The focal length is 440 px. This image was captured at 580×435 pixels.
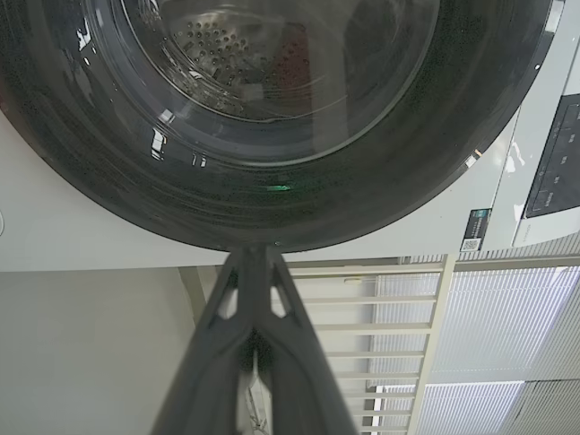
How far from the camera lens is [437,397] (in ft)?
8.459

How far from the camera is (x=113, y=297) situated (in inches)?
43.91

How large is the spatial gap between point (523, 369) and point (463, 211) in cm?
231.7

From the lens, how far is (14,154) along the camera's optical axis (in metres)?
0.462

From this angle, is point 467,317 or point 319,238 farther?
point 467,317

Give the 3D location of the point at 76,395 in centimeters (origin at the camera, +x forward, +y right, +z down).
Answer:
(90.9, -45.5, 38.2)

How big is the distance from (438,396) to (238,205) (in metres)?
2.537

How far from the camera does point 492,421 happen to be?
2750mm

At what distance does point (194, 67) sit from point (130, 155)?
0.111 meters

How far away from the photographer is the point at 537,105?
1.460 feet

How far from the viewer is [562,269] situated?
1.926 metres

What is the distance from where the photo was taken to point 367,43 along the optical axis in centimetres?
41.4

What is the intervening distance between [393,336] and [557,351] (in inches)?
34.65

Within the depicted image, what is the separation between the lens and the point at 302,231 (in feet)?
1.558

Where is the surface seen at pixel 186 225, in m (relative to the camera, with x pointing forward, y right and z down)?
(0.468, -0.111, 0.010)

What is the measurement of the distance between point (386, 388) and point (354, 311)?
678mm

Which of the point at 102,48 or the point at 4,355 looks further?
the point at 4,355

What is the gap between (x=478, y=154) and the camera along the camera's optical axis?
42.0 cm

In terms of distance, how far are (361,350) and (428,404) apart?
715mm

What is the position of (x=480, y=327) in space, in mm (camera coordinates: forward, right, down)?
(2170, 931, 542)

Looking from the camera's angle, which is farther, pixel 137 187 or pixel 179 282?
pixel 179 282

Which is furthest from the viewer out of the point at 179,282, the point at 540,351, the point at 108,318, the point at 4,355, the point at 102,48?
the point at 540,351

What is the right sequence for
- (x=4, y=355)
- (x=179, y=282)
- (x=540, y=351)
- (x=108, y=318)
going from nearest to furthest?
(x=4, y=355)
(x=108, y=318)
(x=179, y=282)
(x=540, y=351)
